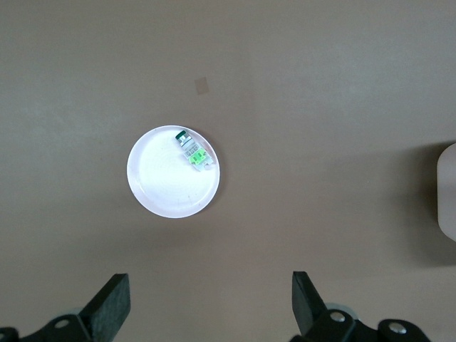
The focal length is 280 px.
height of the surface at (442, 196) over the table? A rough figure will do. 0.02 m.
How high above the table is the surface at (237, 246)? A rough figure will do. 0.00 m.
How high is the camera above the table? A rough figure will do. 0.55 m.
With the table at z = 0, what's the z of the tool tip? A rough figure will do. 0.40 m.
